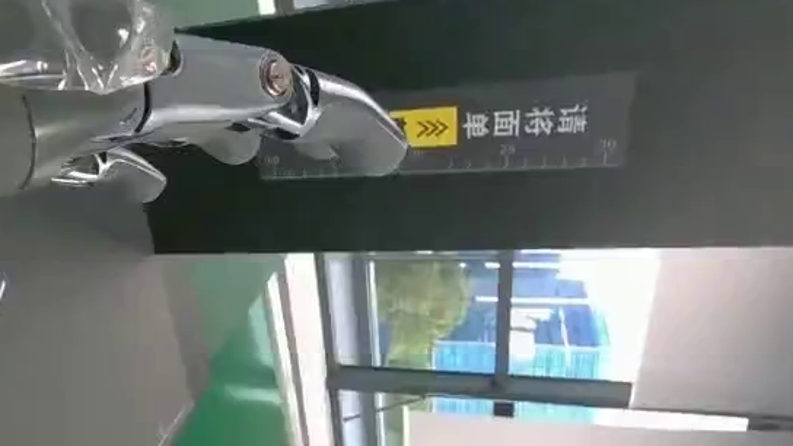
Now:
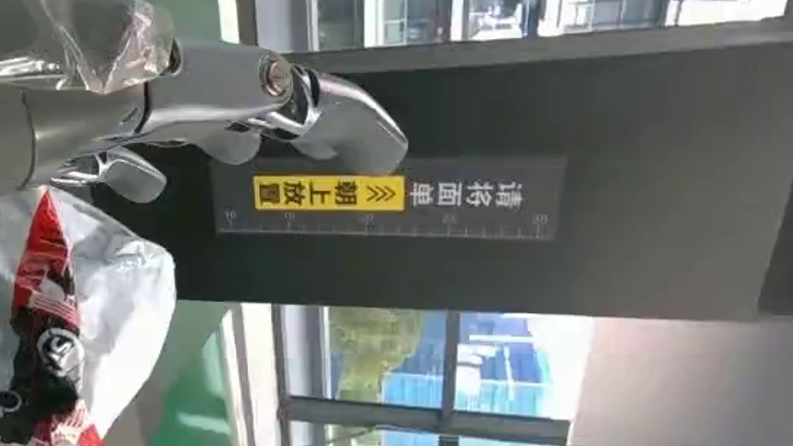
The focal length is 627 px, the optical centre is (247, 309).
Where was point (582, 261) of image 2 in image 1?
[656, 188]
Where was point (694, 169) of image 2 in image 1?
[788, 74]
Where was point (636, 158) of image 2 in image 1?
[718, 66]
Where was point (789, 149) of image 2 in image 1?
out of view
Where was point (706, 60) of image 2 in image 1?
out of view
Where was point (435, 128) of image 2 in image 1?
[488, 52]
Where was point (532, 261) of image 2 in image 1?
[600, 191]
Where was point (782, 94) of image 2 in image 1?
out of view
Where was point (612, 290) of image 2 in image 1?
[691, 218]
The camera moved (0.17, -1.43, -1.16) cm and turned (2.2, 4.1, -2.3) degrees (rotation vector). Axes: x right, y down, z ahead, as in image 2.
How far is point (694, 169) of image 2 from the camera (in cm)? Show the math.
Same point in image 1: (788, 74)
Lens distortion: too large to triangulate
Estimated depth ≈ 29.2 cm
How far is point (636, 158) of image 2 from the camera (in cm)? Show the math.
Same point in image 1: (718, 66)
Lens distortion: too large to triangulate
Estimated depth ≈ 29.8 cm
